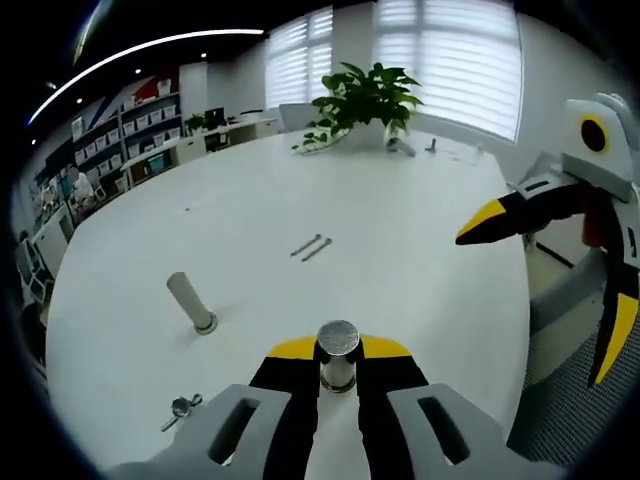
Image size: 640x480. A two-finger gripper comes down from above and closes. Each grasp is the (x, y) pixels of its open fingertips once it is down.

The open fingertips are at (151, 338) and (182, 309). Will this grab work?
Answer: No

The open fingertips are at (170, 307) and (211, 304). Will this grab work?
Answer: Yes

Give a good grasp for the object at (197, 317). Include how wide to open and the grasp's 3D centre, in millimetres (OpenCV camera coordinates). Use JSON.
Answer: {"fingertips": [[173, 316], [208, 289]], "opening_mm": 43, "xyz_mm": [-126, 51, 151]}

